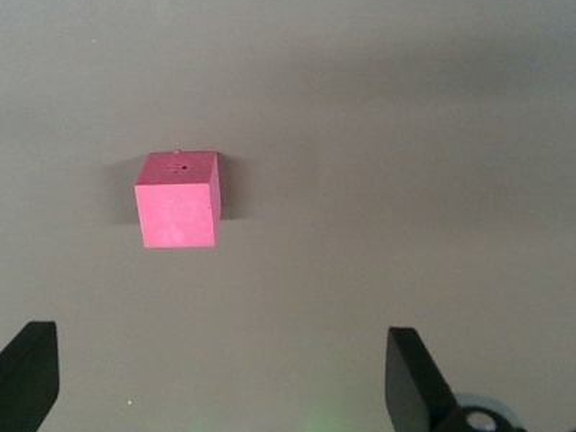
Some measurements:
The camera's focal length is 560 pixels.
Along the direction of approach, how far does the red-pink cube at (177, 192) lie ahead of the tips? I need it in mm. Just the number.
278
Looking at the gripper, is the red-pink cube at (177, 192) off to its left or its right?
left
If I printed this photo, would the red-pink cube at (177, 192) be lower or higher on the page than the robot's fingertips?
higher
